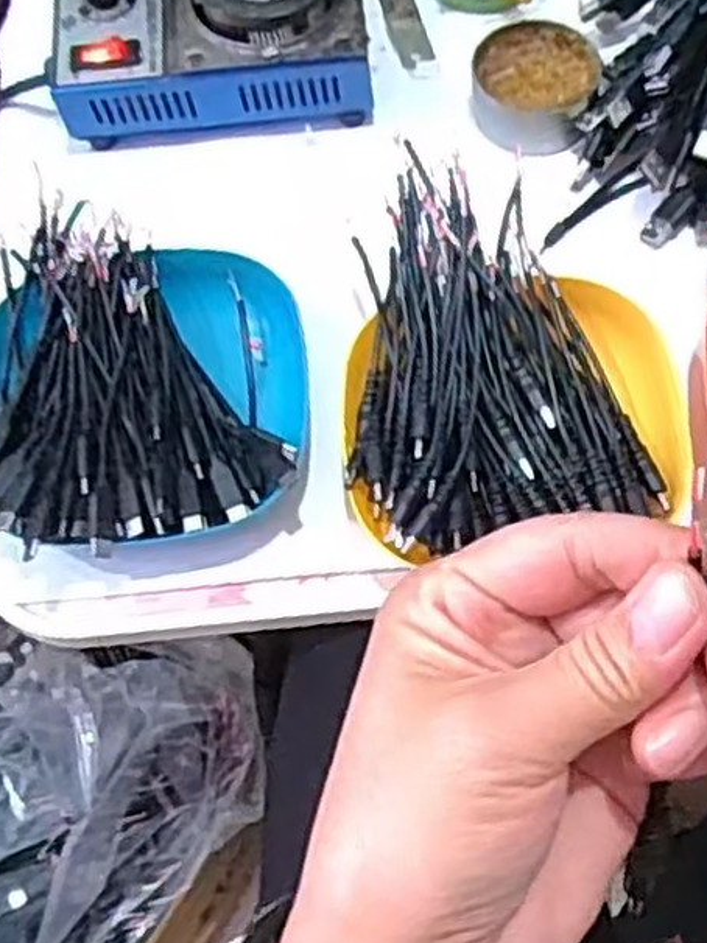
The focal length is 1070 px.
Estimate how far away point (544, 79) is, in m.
0.524
